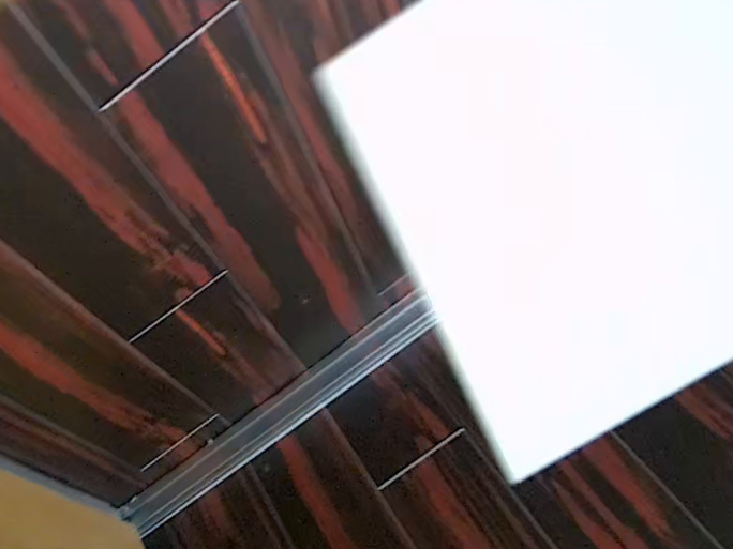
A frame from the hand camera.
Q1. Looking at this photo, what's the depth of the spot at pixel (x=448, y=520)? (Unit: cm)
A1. Roughly 79.6 cm.

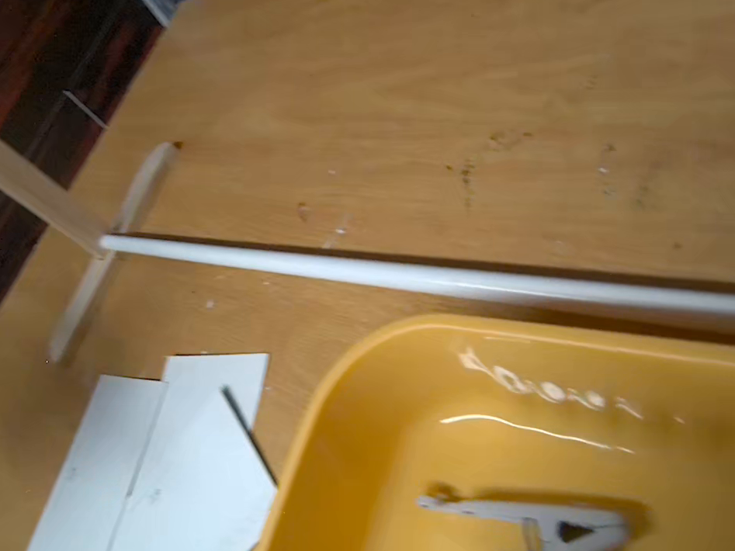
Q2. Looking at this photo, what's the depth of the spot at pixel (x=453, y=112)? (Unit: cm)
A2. Roughly 34.6 cm.

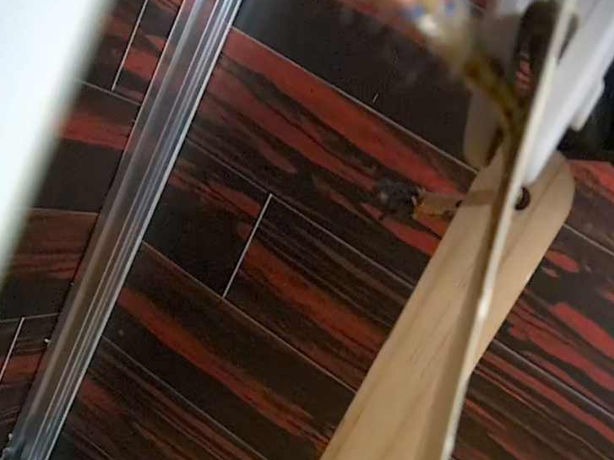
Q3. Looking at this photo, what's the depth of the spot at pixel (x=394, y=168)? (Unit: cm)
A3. Roughly 51.7 cm.

